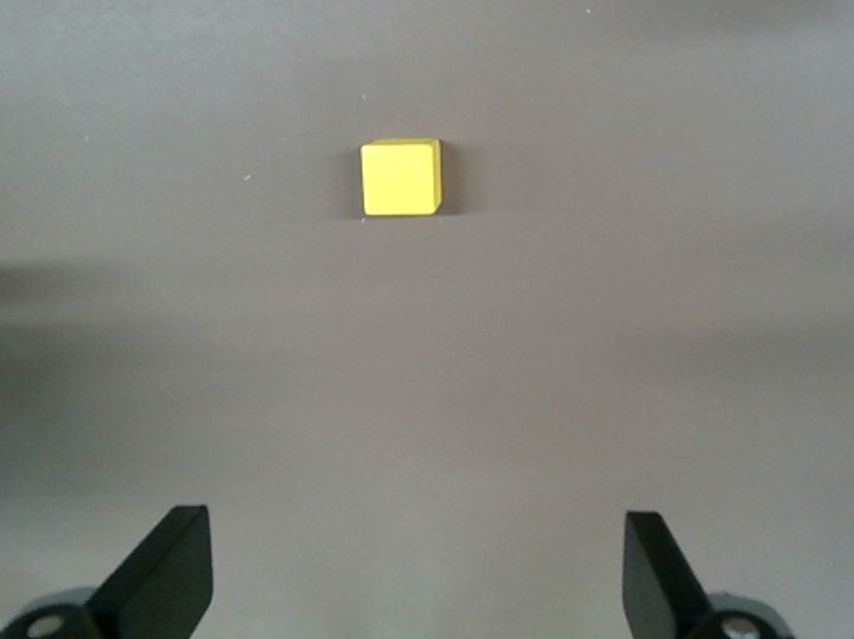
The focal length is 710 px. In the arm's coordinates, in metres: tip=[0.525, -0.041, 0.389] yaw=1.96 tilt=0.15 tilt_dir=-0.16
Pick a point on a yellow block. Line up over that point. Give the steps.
Yellow block: at (399, 177)
Going straight down, the gripper lands at: (491, 227)
Gap right in the image ≈ -0.062 m
Gap up in the image ≈ 0.044 m
Image right, in the arm's axes = (cos(yaw), sin(yaw)) = (cos(1.96), sin(1.96)) = (-0.379, 0.925)
Image up, in the arm's axes = (-sin(yaw), cos(yaw)) = (-0.925, -0.379)
Move = gap right × image right + gap up × image up = -0.062 × (-0.379, 0.925) + 0.044 × (-0.925, -0.379) = (-0.017, -0.074) m
New position = tip + move = (0.525, -0.041) + (-0.017, -0.074) = (0.508, -0.115) m
Length of the move = √((-0.017)² + (-0.074)²) = 0.076 m
Lined up before moving (within 0.02 m)? 0.076 ≥ 0.02, so no
